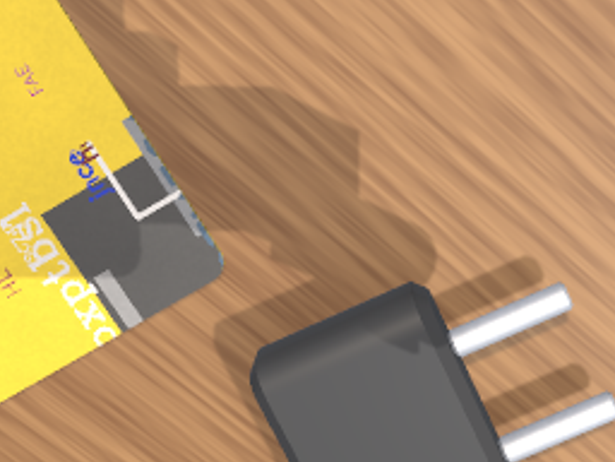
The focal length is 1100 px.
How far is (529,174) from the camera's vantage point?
16.1 cm

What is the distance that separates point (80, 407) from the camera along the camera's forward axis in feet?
0.57

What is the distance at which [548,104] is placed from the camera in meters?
0.16

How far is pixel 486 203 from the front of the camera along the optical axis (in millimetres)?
162

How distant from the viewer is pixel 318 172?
0.535 feet

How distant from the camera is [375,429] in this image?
0.518 feet

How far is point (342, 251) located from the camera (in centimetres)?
16.6

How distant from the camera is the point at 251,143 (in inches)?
6.41

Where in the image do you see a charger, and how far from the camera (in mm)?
(407, 427), 157 mm
